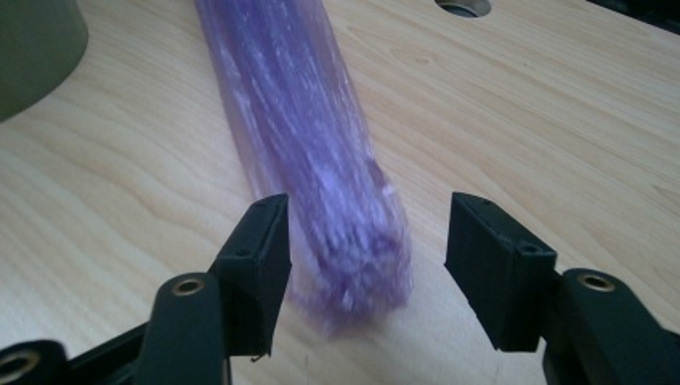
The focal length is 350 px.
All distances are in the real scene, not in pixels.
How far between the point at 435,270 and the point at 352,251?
0.04 meters

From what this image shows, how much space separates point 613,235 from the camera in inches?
7.07

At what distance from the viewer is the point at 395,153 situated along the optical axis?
0.647 feet

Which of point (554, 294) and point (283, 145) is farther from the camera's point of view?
point (283, 145)

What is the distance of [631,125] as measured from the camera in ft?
0.75

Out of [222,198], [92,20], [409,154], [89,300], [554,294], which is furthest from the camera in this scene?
[92,20]

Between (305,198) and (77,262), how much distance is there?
100 mm

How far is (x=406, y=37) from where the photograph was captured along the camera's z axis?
26.0cm

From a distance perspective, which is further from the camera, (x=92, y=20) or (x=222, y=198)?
(x=92, y=20)

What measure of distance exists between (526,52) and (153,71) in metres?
0.26

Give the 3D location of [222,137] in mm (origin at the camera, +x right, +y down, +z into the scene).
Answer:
(-64, -30, 191)

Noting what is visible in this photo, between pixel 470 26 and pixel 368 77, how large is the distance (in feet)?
0.36

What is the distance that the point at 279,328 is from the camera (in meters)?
0.14

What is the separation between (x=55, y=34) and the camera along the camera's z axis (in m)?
0.19

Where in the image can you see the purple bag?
[307, 145]

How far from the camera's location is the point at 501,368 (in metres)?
0.14

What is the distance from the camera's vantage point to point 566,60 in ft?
0.86

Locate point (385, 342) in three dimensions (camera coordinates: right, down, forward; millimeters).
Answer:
(19, 60, 140)
